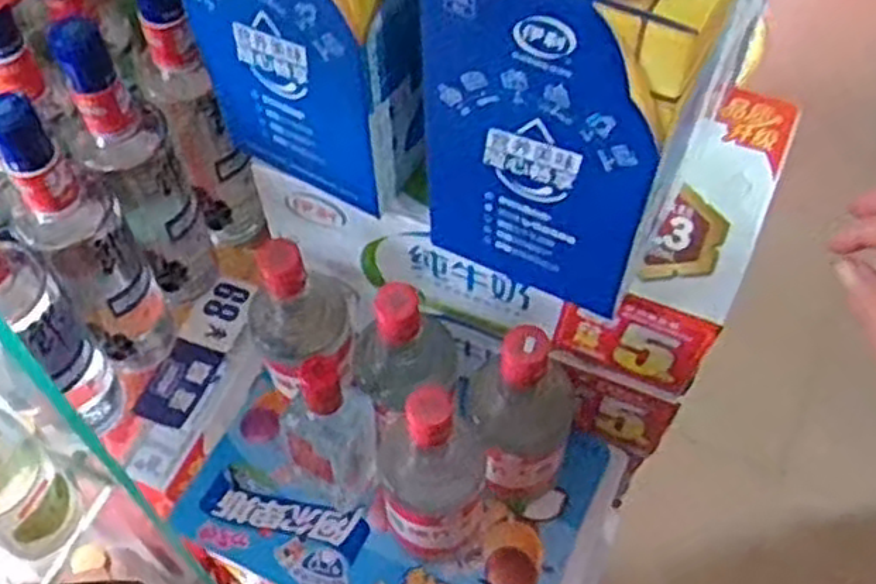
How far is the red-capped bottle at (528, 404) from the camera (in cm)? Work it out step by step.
Edge pixels: (504, 335), (549, 490)
Actual size ≈ 12.0 cm
Apparent size = √((549 − 504)² + (490 − 335)²) = 161 px
Focal length ≈ 890 px
Depth = focal length × actual size / apparent size = 890 × 12.0 / 161 = 66.3 cm
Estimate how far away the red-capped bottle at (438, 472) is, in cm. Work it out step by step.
Edge pixels: (432, 385), (432, 560)
Actual size ≈ 12.6 cm
Apparent size = 560 − 385 = 175 px
Depth = focal length × actual size / apparent size = 890 × 12.6 / 175 = 64.1 cm
